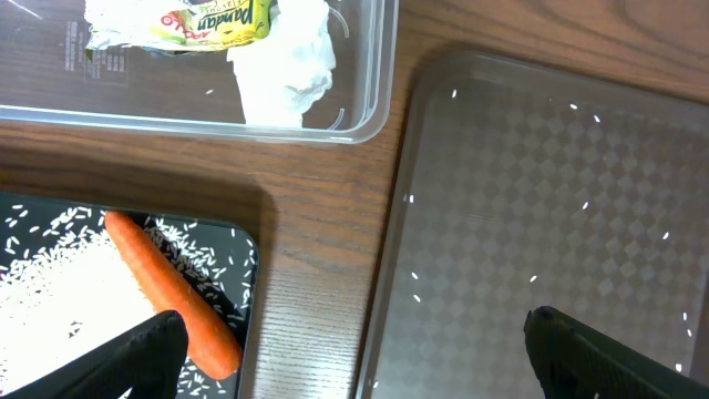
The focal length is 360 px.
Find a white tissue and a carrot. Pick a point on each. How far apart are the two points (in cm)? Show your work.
White tissue: pixel (284, 64), depth ≈ 24.6 cm
Carrot: pixel (213, 349), depth ≈ 24.6 cm
Offset across the image ≈ 20.1 cm
Depth offset = 24.6 - 24.6 = 0.0 cm
Distance = √(offset across the image² + depth offset²) = √(20.1² + 0.0²) = 20.1 cm
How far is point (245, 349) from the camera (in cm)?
27.2
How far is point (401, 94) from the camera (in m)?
0.280
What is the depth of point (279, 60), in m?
0.245
